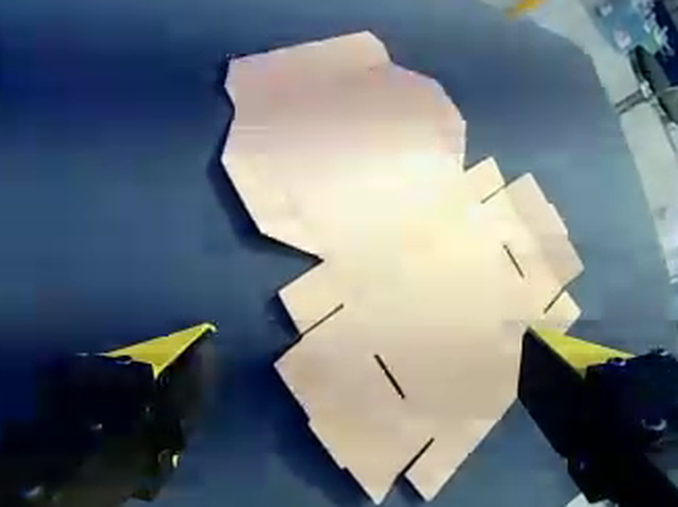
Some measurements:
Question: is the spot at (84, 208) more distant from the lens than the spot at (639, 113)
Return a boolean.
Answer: False

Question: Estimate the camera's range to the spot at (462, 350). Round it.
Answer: 0.38 meters.

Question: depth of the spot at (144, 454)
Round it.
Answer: 0.07 meters.

